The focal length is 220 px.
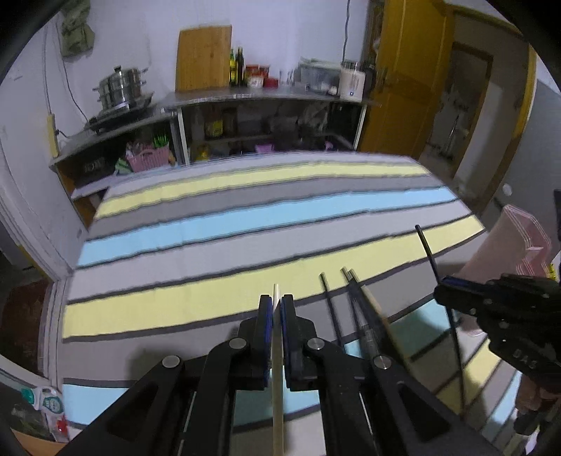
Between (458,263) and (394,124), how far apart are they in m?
1.47

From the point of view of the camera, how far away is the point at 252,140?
4.219 ft

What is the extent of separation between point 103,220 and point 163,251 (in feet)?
0.51

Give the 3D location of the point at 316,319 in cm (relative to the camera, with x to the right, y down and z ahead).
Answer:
(3.8, 7.2, 19.8)

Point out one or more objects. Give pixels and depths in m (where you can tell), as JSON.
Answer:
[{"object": "pot", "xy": [121, 86]}, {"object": "striped cloth", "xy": [245, 218], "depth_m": 0.282}, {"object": "pale wooden chopstick", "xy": [278, 386], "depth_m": 0.097}]

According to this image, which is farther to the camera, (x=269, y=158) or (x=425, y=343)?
(x=269, y=158)

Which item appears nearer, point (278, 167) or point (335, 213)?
point (335, 213)

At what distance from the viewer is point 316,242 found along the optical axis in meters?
0.26

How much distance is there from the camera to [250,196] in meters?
0.31

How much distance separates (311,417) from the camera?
13.7 centimetres

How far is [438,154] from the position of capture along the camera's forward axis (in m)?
2.59

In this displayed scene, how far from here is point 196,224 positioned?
10.62 inches

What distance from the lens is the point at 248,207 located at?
29.8 cm

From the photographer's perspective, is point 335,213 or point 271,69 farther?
point 271,69

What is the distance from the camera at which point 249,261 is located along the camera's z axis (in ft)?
0.78

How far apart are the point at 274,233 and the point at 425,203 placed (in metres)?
0.32

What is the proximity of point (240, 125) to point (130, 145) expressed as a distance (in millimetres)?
674

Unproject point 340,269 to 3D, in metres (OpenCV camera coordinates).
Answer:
(0.071, 0.028, 0.237)
